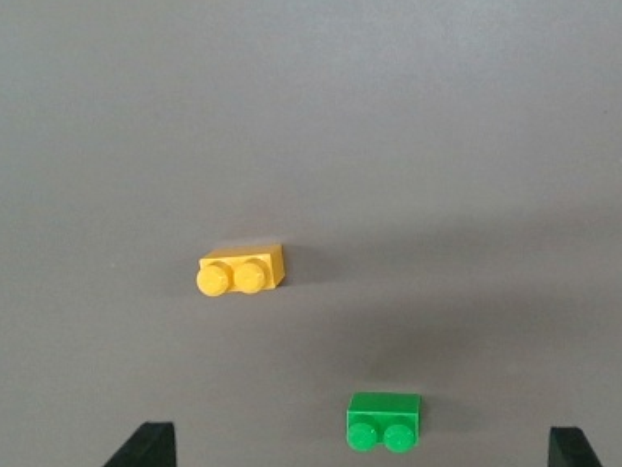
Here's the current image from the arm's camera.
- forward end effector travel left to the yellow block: 0.356m
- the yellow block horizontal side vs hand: left
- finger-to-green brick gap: 0.404m
